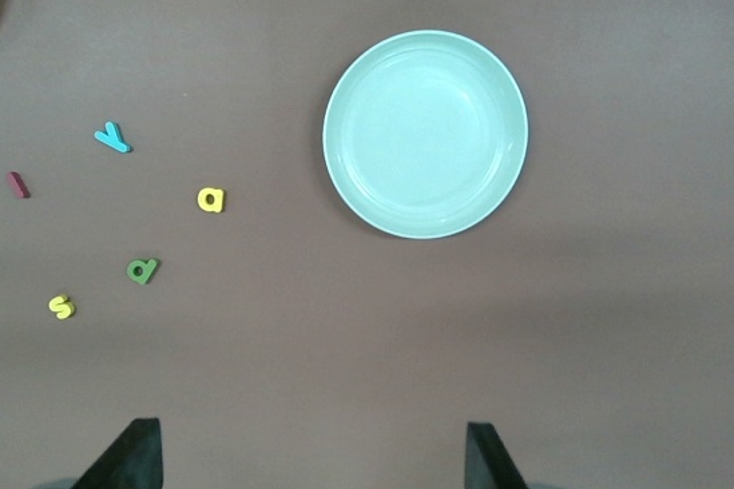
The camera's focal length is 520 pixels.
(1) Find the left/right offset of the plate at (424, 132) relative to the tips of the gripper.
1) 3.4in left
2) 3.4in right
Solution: 2)
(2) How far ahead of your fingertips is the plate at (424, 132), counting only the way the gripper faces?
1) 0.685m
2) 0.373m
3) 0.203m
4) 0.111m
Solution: 2)
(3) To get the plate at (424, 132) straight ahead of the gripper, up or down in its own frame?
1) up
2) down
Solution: 1)
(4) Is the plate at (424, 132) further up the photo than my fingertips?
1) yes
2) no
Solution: 1)
